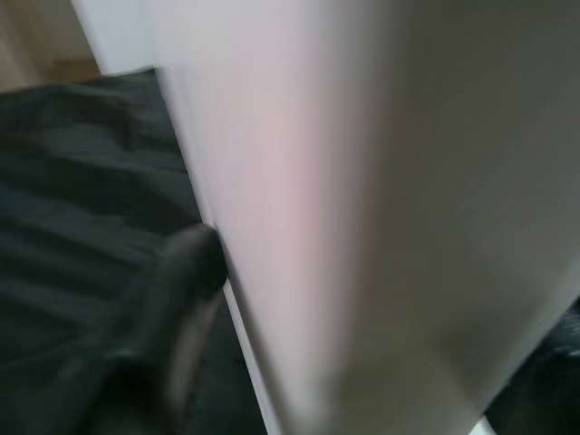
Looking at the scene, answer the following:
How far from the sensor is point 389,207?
6.7 centimetres

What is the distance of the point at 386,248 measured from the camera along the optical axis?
0.240ft

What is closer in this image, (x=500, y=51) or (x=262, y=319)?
(x=500, y=51)

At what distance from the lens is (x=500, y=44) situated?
0.053 metres

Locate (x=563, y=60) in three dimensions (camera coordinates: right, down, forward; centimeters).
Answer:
(3.6, -2.1, 4.9)

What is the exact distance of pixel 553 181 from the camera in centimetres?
7.1

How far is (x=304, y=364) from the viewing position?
0.071m

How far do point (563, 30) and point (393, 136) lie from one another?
2.7 centimetres

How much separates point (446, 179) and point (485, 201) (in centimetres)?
1.3

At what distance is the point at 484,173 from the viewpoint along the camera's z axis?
0.216 ft

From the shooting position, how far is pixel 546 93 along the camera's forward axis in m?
0.059

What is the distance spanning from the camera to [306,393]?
7.3 centimetres

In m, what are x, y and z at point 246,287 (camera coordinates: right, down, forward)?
(-0.010, 0.016, 0.080)

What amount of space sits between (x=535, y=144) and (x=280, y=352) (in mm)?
60

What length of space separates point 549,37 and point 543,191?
0.031 metres

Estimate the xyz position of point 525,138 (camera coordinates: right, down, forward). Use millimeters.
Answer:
(40, -13, 63)

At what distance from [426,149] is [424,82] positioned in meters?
0.011

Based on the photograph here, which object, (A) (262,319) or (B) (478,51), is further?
(A) (262,319)

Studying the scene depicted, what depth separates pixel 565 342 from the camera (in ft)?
0.224

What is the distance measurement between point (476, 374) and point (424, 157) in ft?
0.145
